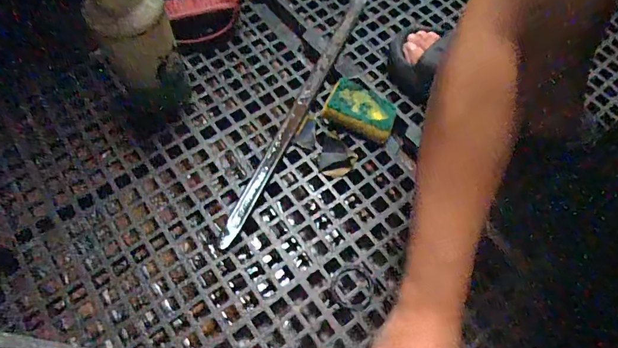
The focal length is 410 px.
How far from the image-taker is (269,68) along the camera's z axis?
0.618 m

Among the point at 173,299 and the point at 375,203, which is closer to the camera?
the point at 173,299

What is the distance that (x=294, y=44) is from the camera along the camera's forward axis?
25.23 inches

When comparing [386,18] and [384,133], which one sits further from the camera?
[386,18]

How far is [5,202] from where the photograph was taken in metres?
0.508

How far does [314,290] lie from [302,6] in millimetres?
470

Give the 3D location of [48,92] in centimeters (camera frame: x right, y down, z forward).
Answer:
(-32.6, -10.2, 50.7)

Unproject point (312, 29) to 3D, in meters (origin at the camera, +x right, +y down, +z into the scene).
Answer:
(0.007, -0.235, 0.657)

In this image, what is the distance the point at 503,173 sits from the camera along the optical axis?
346mm

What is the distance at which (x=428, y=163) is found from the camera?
1.193 ft

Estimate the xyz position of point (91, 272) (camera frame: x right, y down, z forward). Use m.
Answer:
(-0.256, 0.116, 0.483)

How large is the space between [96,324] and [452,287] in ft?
1.255

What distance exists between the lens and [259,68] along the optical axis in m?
0.620

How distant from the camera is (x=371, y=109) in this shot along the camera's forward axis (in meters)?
0.569

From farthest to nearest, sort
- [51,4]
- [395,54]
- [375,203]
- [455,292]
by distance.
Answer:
1. [395,54]
2. [375,203]
3. [51,4]
4. [455,292]

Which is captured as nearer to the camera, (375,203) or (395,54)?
(375,203)

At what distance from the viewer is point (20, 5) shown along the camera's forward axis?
1.380ft

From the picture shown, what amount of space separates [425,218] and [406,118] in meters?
0.249

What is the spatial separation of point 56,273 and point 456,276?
44.1 cm

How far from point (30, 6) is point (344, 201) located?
413 mm

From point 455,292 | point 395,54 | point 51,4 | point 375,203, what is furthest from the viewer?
point 395,54

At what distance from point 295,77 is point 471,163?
331 millimetres

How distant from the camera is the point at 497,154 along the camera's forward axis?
13.64 inches
